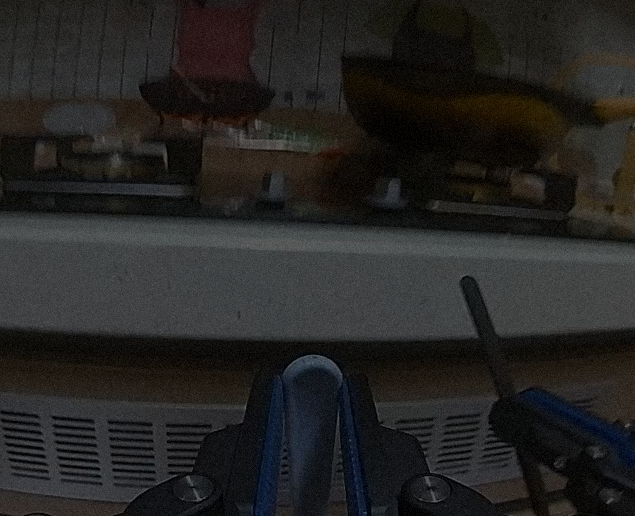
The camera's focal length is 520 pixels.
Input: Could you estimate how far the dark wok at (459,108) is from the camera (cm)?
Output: 50.5
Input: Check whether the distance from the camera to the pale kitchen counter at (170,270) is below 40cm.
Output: Yes
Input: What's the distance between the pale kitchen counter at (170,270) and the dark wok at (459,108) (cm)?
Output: 36.4
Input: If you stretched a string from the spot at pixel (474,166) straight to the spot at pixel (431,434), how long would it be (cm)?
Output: 32.6
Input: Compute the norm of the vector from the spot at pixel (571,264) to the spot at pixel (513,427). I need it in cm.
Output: 16.8
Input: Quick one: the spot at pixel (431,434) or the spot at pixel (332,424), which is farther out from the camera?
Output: spot at pixel (431,434)
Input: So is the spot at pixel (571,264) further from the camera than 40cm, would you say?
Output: No
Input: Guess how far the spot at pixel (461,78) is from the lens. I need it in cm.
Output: 49.0
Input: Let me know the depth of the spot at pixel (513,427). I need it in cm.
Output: 18.2
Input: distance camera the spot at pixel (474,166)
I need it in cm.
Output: 56.2
